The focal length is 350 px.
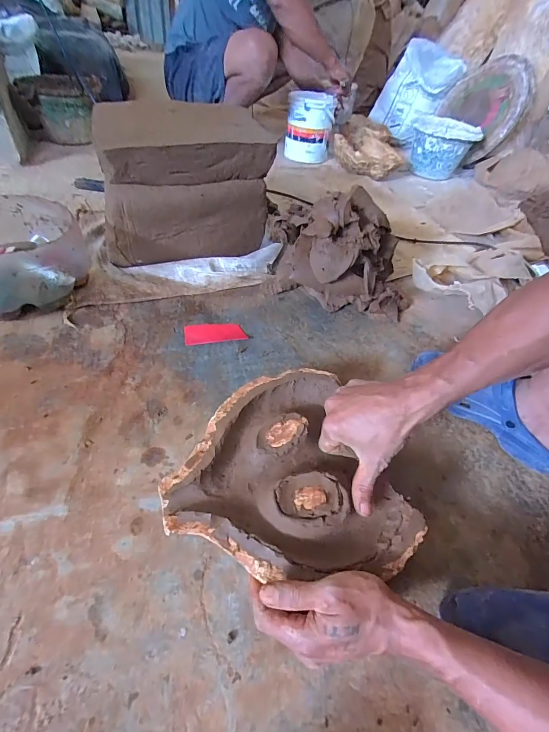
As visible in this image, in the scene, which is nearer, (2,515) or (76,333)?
(2,515)

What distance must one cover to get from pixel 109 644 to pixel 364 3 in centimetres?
258.6

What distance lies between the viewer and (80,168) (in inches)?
42.00

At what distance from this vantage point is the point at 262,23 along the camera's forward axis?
122.6cm

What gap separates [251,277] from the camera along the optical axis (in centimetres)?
75.9

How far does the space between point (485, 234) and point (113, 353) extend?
992mm

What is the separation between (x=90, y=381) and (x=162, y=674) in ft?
1.273

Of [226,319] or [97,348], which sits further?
[226,319]

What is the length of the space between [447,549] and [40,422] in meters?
0.566

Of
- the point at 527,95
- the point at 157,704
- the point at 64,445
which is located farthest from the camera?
the point at 527,95

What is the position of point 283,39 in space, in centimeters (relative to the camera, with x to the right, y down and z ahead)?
(3.0, -105.1, 112.2)

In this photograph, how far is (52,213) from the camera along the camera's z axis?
68.4 cm

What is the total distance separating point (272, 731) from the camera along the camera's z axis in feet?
1.017

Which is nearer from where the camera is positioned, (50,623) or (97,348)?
(50,623)

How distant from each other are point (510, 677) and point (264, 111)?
2224 mm

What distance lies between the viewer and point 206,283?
28.83 inches

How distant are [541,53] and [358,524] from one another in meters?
1.701

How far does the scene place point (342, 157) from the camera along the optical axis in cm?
121.5

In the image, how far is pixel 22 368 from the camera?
0.545 metres

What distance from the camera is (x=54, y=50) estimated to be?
4.457ft

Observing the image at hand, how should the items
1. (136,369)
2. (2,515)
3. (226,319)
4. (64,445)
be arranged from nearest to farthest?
(2,515), (64,445), (136,369), (226,319)

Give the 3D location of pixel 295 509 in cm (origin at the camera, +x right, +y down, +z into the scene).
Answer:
(2.4, 15.9, 38.7)

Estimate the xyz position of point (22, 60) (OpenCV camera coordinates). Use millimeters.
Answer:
(-854, -1037, 1181)
